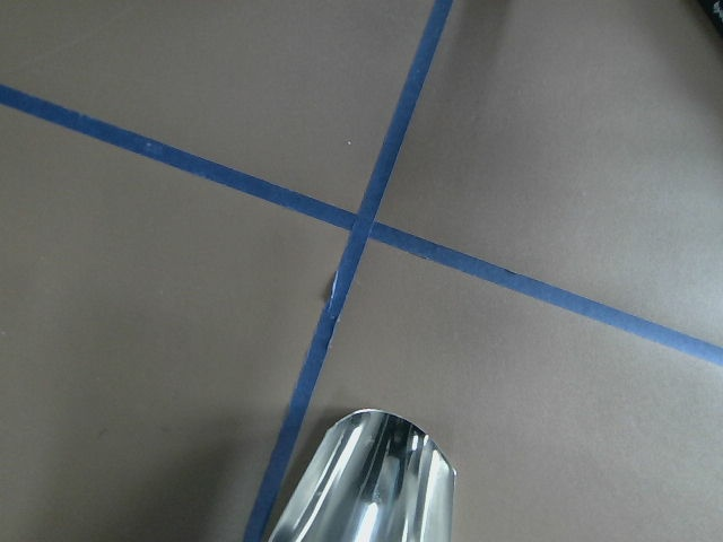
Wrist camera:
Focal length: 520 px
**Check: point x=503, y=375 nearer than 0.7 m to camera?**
yes

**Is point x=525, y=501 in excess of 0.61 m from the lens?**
no

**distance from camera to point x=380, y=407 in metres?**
0.288

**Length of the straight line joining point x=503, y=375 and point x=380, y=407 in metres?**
0.072

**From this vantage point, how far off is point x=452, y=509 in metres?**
0.285

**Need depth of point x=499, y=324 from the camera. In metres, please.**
0.297

